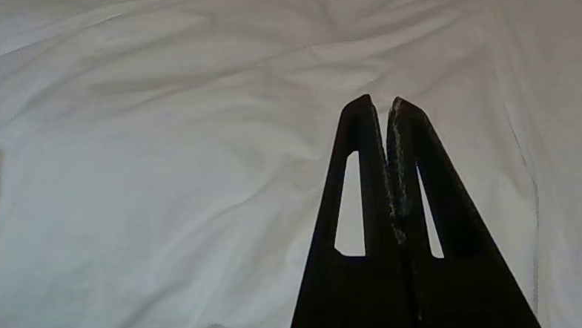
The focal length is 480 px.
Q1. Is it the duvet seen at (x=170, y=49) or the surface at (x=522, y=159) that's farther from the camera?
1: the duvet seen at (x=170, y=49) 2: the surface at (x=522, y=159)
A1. 1

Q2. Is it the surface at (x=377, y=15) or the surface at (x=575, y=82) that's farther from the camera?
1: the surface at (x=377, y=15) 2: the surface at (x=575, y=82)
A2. 1

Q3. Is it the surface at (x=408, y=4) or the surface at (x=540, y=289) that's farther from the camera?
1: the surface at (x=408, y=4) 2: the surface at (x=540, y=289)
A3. 1

